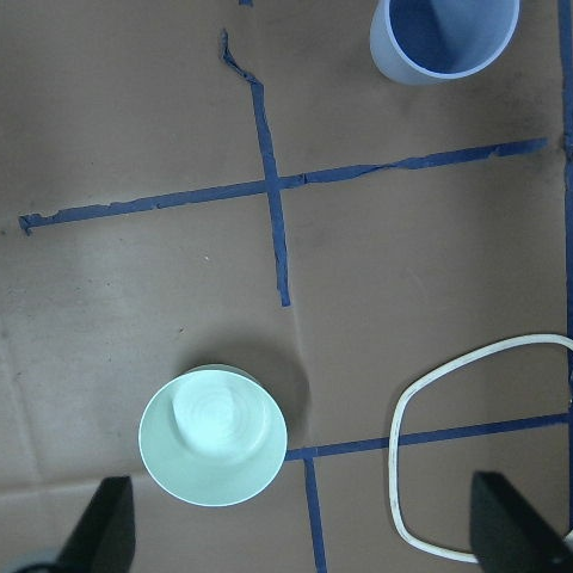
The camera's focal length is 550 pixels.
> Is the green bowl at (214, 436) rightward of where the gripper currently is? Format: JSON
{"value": false}
